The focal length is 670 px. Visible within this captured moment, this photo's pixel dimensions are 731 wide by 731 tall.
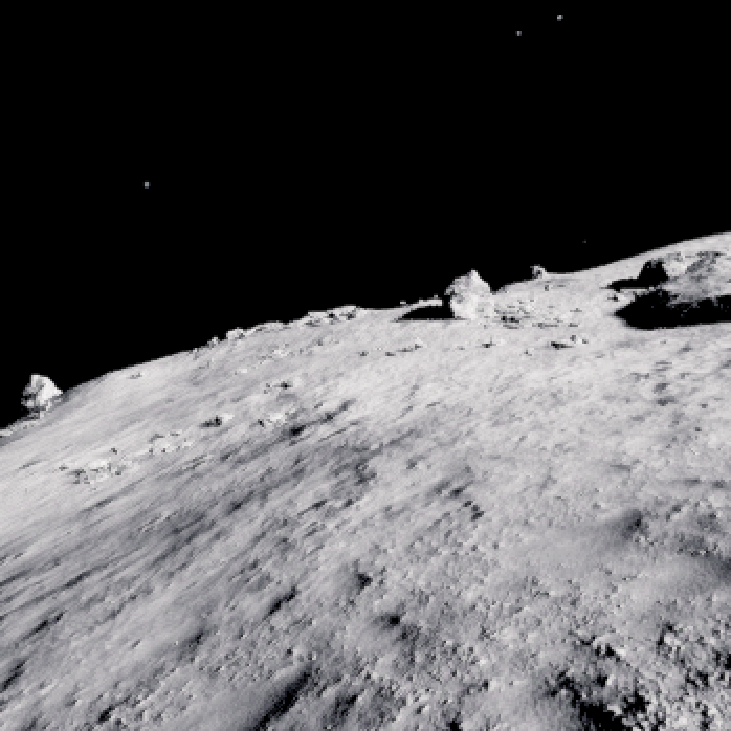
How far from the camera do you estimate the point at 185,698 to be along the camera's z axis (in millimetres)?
6581

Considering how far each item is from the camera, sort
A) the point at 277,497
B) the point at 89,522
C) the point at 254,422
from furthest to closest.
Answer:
the point at 254,422, the point at 89,522, the point at 277,497

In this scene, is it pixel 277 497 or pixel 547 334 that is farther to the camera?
pixel 547 334

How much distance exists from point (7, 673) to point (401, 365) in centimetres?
2644

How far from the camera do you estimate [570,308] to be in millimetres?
44151

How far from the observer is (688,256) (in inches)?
2420

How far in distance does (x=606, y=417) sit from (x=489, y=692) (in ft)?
31.3

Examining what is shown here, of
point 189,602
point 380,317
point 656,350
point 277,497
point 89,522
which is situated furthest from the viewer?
point 380,317

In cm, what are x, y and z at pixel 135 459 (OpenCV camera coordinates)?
(-925, 381, 2601)

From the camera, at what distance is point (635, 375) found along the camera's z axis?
19.3 m

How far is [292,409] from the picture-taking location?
28332 mm

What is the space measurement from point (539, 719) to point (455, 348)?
1276 inches

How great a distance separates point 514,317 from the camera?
4198 cm

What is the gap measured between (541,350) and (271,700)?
28653 mm

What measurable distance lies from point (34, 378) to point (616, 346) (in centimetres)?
4964

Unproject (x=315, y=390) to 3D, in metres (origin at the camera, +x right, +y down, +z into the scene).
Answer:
(-2.50, 1.27, 31.88)

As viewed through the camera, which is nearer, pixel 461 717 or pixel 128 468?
pixel 461 717

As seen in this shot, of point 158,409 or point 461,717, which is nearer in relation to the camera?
point 461,717

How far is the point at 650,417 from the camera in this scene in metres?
12.7

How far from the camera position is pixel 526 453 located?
11862 millimetres

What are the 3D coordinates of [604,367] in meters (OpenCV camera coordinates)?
(7.94, 0.13, 23.24)

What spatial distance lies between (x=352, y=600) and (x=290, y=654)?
1.06 metres

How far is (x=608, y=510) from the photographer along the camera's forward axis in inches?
321
